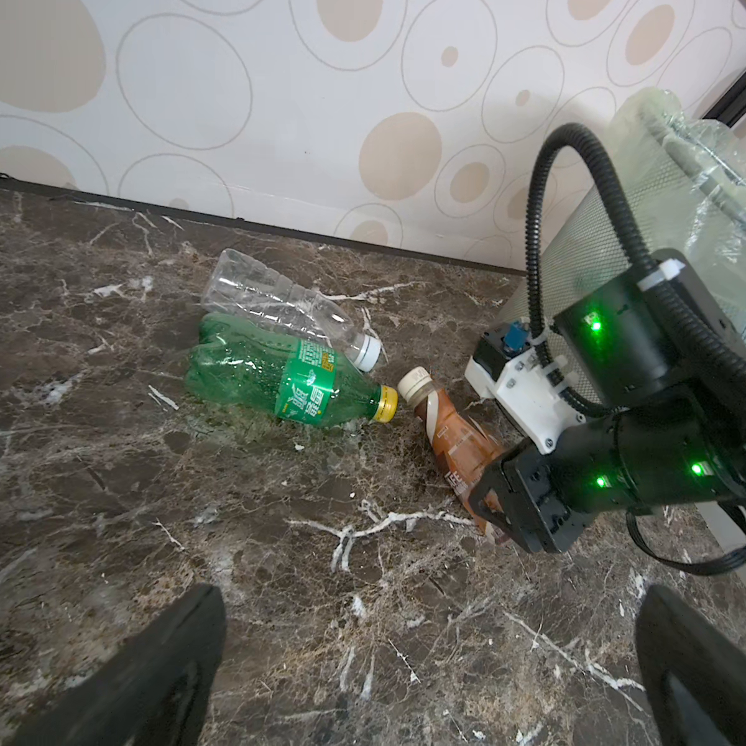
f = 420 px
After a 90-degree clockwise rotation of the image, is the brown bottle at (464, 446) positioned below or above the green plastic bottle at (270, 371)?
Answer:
below
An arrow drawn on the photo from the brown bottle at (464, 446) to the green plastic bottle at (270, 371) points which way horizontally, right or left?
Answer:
left
